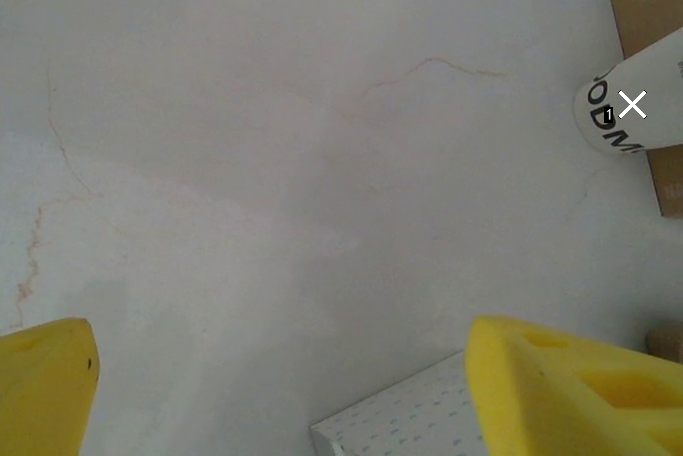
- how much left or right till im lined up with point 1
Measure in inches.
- 9.8 inches right
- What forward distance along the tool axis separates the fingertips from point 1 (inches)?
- Roughly 10.4 inches
